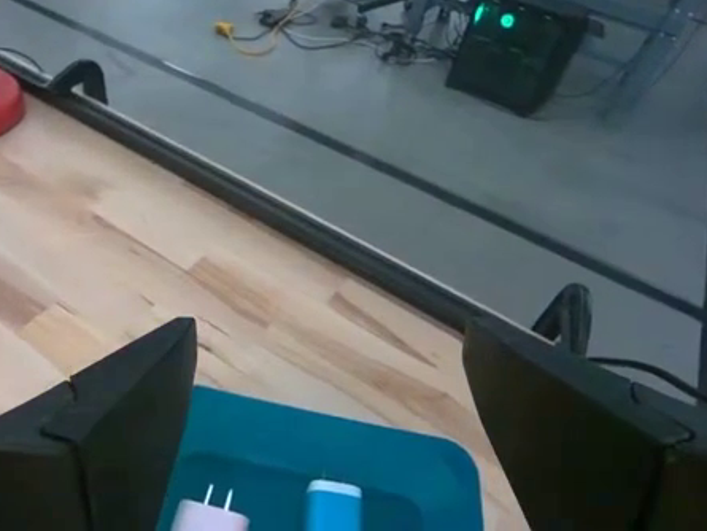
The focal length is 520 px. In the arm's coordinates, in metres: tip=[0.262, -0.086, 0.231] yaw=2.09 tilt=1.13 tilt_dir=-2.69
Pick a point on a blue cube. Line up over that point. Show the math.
Blue cube: at (332, 504)
Spot straight below the gripper: below the image
Gap right in the image ≈ 0.048 m
Gap up in the image ≈ 0.038 m
Image right, in the arm's axes = (cos(yaw), sin(yaw)) = (cos(2.09), sin(2.09)) = (-0.496, 0.868)
Image up, in the arm's axes = (-sin(yaw), cos(yaw)) = (-0.868, -0.496)
Move = gap right · image right + gap up · image up = 0.048 · (-0.496, 0.868) + 0.038 · (-0.868, -0.496) = (-0.057, 0.023) m
Target = tip + move = (0.262, -0.086) + (-0.057, 0.023) = (0.205, -0.063) m
Length of the move = √((-0.057)² + 0.023²) = 0.061 m
Lined up already (within 0.02 m)? 0.061 ≥ 0.02, so no
